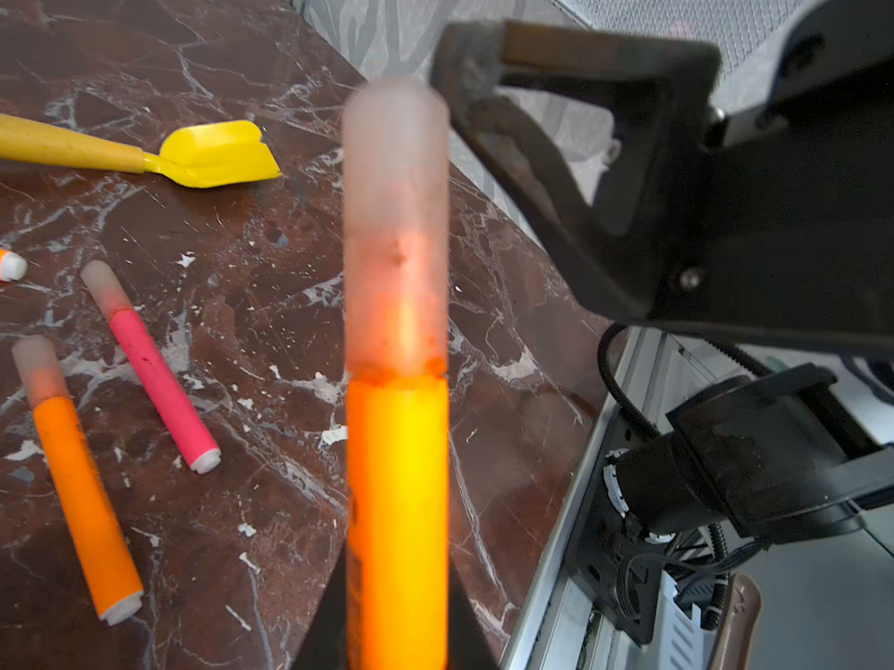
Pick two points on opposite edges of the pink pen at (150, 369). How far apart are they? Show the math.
Actual span ≈ 13.6 cm
Endpoints: (87, 264), (211, 469)
Span in pixels = √((211 − 87)² + (469 − 264)²) = 240 px
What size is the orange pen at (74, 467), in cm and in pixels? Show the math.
Actual span ≈ 13.3 cm
Endpoints: (30, 337), (125, 618)
Span in pixels = √((125 − 30)² + (618 − 337)²) = 297 px
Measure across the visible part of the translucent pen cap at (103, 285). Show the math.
Actual span ≈ 3.5 cm
Endpoints: (89, 262), (119, 311)
Span in pixels = √((119 − 89)² + (311 − 262)²) = 57 px
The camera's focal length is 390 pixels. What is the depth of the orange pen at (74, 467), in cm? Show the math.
Distance = focal length × actual span / span in pixels = 390 × 13.3 / 297 = 17.5 cm
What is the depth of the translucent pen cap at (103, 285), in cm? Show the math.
Distance = focal length × actual span / span in pixels = 390 × 3.5 / 57 = 23.9 cm
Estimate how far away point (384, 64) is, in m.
0.630
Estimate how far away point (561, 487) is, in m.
0.310
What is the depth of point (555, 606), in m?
0.250
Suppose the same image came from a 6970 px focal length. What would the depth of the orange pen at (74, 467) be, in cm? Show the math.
Distance = focal length × actual span / span in pixels = 6970 × 13.3 / 297 = 312.1 cm
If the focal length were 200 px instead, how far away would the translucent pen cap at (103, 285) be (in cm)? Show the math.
Distance = focal length × actual span / span in pixels = 200 × 3.5 / 57 = 12.3 cm
